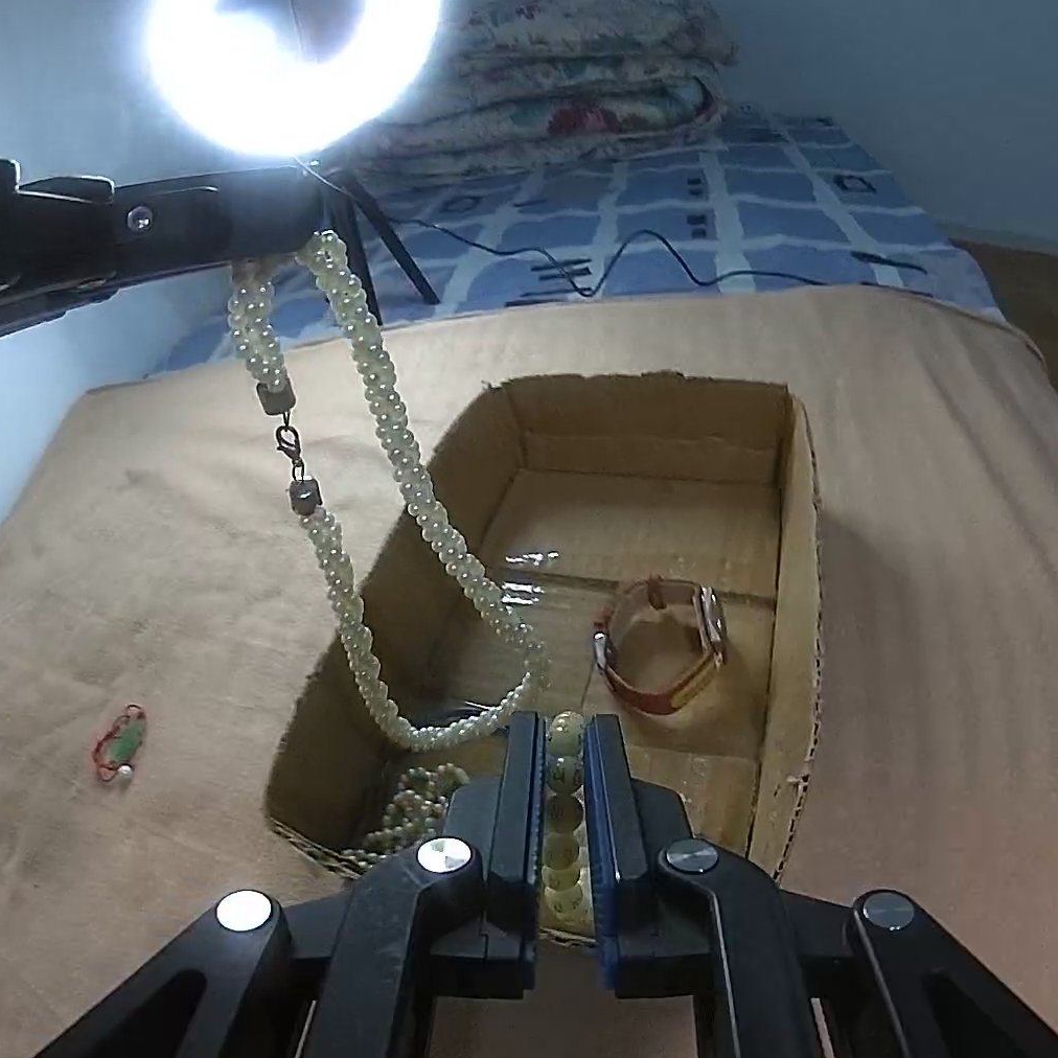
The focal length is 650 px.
What's the distance to the cardboard box seen at 579,487 from the camera position?
The cardboard box seen at 579,487 sits about 0.361 meters away.

For a 0.09 meters opening, is the brown-strap watch seen at 661,595 narrow enough?
Yes

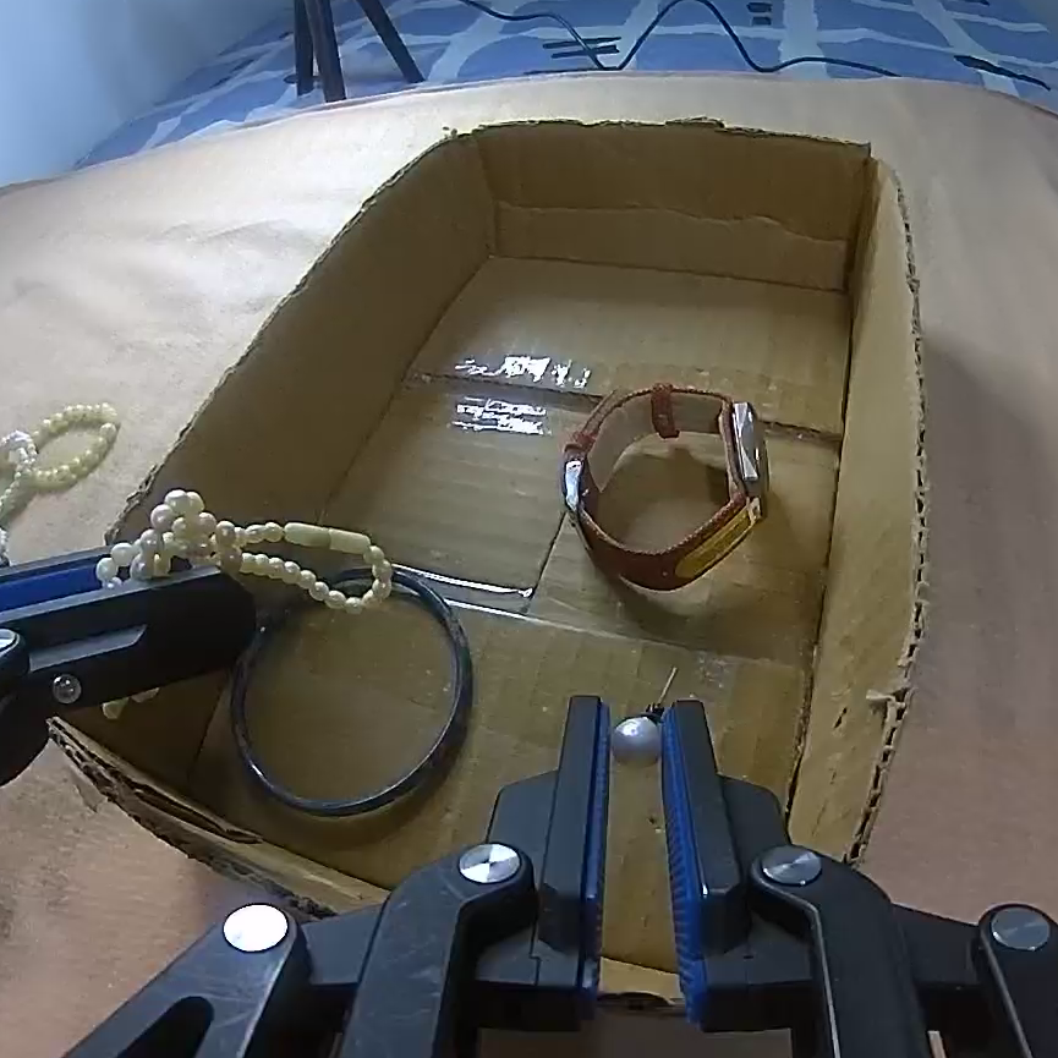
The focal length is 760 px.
What's the distance to the cardboard box seen at 538,268 from the camera position?
The cardboard box seen at 538,268 sits about 0.299 meters away.

For a 0.02 meters opening, is the red strap watch seen at 619,423 narrow enough?
No

